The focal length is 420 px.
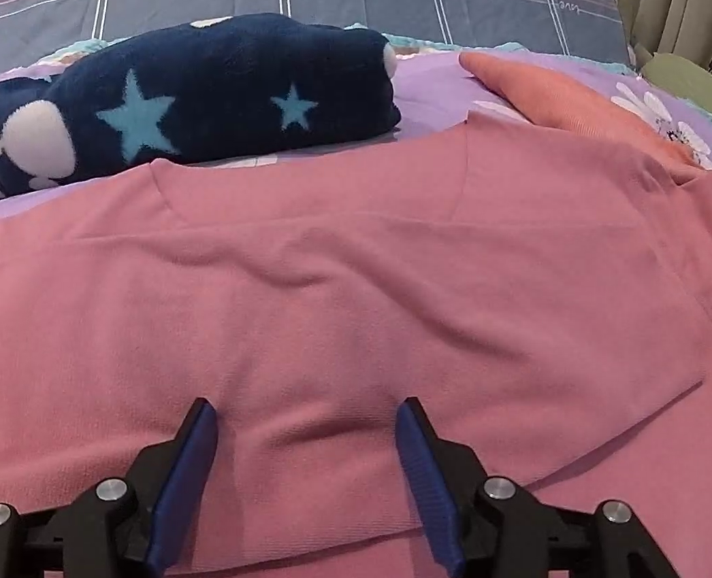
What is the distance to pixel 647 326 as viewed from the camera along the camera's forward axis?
0.471 feet

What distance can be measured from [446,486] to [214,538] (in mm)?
57

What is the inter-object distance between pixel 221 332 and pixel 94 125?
0.588 ft

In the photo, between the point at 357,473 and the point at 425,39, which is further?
the point at 425,39

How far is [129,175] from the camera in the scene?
180mm

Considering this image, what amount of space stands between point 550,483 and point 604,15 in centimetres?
115.1

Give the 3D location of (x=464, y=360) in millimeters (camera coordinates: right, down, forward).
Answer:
(34, 22, 128)

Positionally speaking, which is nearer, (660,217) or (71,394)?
(71,394)

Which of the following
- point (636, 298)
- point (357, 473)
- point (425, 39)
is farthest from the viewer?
point (425, 39)

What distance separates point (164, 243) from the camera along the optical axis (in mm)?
147

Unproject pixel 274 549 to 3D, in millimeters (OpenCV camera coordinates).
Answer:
(-18, 63, 86)

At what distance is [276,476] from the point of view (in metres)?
0.098

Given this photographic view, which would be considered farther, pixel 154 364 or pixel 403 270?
pixel 403 270

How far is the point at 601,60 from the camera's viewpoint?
0.766m

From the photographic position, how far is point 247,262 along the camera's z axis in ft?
0.478

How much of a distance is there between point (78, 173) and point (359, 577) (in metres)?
0.267

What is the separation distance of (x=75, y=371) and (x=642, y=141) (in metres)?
0.366

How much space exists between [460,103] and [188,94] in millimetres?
216

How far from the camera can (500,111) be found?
302 millimetres

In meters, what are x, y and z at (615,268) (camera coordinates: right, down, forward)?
(0.119, -0.010, 0.164)

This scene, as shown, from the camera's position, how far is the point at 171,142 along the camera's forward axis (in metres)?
0.219

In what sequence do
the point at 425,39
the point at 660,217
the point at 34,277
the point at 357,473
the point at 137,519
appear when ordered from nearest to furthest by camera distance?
the point at 137,519, the point at 357,473, the point at 34,277, the point at 660,217, the point at 425,39

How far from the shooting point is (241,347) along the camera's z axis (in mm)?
123
